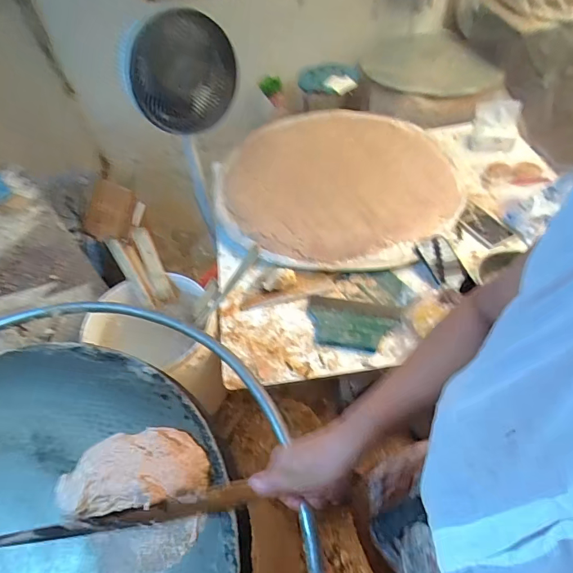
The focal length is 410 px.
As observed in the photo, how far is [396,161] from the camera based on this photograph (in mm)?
1118

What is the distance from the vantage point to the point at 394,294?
0.899 m

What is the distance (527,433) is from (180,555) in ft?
1.306

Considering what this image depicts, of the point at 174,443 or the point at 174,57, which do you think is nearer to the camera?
the point at 174,443

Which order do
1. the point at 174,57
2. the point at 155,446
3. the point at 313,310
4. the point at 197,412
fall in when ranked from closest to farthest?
the point at 155,446, the point at 197,412, the point at 313,310, the point at 174,57

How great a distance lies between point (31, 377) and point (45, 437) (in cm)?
10.7

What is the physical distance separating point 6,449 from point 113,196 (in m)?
1.042

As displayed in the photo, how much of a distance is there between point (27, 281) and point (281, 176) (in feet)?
2.183

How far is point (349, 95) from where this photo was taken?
1989 millimetres

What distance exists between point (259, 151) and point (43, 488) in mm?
953

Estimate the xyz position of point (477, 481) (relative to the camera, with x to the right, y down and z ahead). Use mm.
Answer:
(127, 130, 271)

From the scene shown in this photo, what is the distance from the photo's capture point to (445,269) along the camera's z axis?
1.024 meters

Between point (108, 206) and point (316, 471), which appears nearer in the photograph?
point (316, 471)

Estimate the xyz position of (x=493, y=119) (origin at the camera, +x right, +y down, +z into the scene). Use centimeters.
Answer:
(65.0, -52.4, 127.3)

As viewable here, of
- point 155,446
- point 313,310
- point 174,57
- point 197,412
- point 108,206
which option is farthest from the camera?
point 108,206

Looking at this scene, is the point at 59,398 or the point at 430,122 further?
the point at 430,122

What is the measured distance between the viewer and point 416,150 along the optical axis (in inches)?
45.25

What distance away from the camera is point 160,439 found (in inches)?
19.67

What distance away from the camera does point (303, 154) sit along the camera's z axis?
45.09 inches

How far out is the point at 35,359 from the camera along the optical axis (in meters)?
0.631

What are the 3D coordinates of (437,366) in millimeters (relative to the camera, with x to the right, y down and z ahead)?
(164, 88, 443)

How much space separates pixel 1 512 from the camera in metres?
0.490

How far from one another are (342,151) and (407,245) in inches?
14.63
